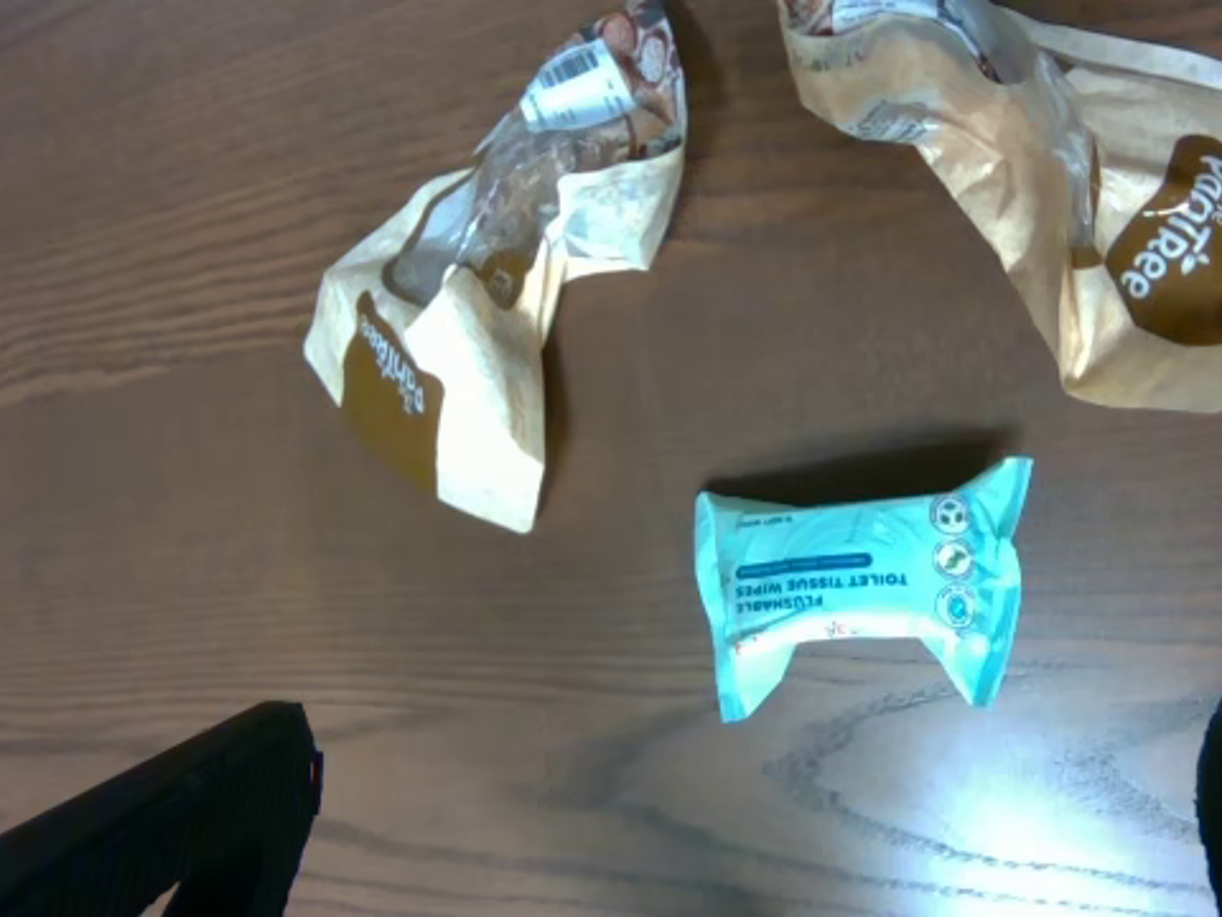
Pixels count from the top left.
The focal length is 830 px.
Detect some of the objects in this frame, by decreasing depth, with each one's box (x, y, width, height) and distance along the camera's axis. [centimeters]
crumpled brown paper bag: [303, 0, 384, 532], 30.6 cm
light blue wipes packet: [695, 458, 336, 263], 27.3 cm

